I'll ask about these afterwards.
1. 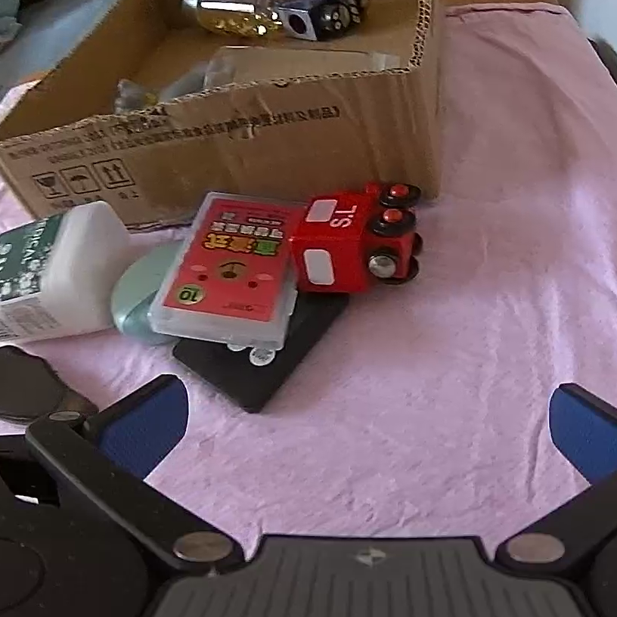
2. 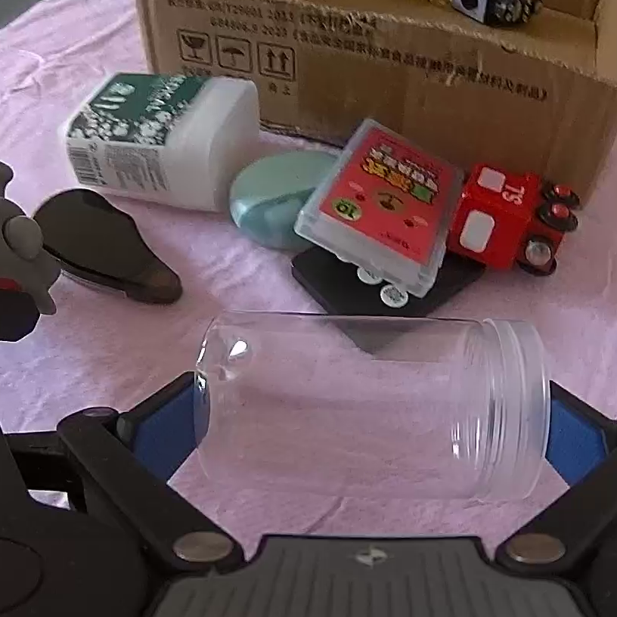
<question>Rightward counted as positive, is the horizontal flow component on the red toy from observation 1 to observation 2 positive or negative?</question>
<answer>Positive</answer>
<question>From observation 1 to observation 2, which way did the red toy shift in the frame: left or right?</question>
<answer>Right</answer>
